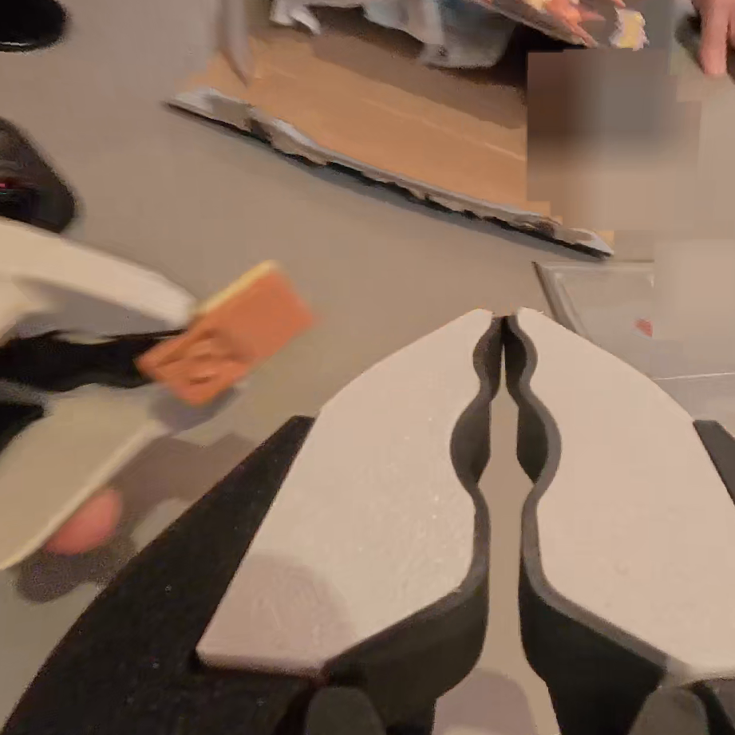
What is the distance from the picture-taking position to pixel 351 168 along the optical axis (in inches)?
14.04

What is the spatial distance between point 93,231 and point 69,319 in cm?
19.4

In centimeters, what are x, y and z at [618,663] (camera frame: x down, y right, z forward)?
(3.1, 2.6, 6.3)

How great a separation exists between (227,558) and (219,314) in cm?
6.9

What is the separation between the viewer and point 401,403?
10.0cm

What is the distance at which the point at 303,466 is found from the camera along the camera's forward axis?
0.09 meters

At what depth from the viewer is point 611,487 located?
7.9 centimetres

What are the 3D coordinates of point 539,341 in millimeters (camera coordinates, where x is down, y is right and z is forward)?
(-4, 31, 110)

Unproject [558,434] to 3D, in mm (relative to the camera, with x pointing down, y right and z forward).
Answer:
(10, 28, 90)

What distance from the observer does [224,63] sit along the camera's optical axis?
410mm

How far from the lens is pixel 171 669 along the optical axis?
6.8 cm

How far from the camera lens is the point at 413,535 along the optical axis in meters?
0.08

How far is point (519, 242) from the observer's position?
14.01 inches

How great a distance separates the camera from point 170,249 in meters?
0.32
